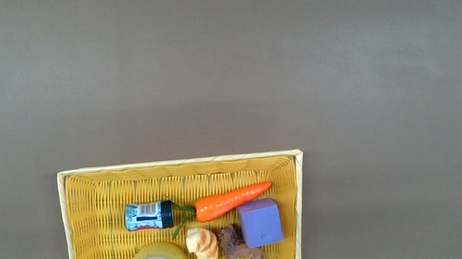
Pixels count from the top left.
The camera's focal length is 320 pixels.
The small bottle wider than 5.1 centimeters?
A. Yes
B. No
B
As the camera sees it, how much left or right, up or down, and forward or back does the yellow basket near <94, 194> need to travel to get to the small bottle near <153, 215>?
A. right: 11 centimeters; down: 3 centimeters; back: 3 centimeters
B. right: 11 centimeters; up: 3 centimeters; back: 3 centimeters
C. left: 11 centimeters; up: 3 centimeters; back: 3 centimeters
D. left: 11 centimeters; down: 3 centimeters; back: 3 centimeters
A
